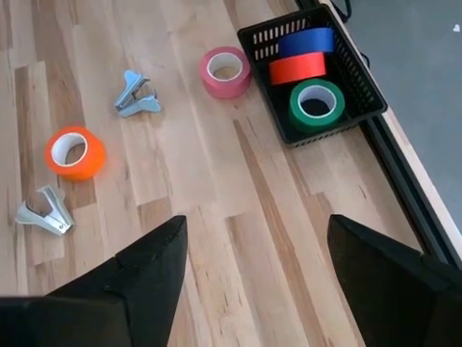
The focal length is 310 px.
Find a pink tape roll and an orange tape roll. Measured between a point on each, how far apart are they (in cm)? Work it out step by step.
Pink tape roll: at (223, 57), depth ~ 39.0 cm
Orange tape roll: at (71, 136), depth ~ 36.6 cm
Offset across the image ~ 20.6 cm
Depth offset = 39.0 - 36.6 = 2.4 cm
Distance = sqrt(offset across the image**2 + depth offset**2) = sqrt(20.6**2 + 2.4**2) = 20.7 cm
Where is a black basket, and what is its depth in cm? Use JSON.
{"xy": [347, 73], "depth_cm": 35.2}
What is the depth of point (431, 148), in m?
1.224
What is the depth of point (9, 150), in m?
0.390
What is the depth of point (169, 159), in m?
0.370
